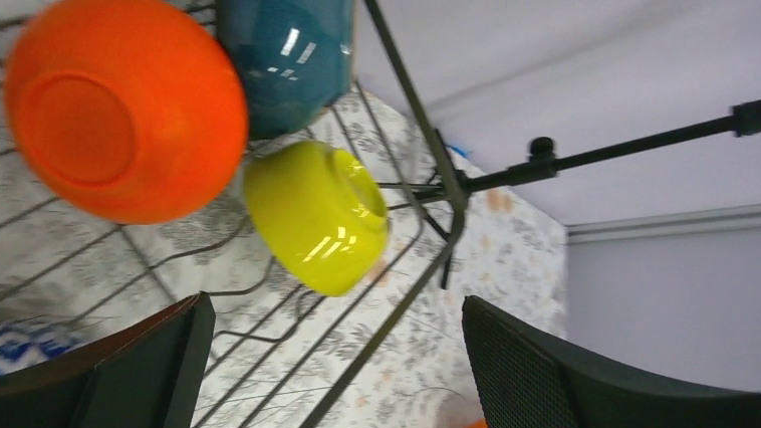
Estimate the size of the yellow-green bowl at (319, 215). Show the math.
Physical span ≈ 9.9 cm
Edge pixels: (275, 151), (366, 275)
Span in pixels = sqrt((366 - 275)^2 + (275 - 151)^2) = 154 px
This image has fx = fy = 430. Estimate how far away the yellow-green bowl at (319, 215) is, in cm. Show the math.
Distance = focal length * physical span / span in pixels = 430 * 9.9 / 154 = 27.6 cm
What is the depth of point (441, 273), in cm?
49.2
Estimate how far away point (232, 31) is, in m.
0.209
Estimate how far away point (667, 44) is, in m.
0.337
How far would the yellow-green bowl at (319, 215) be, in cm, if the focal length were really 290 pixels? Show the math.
Distance = focal length * physical span / span in pixels = 290 * 9.9 / 154 = 18.6 cm
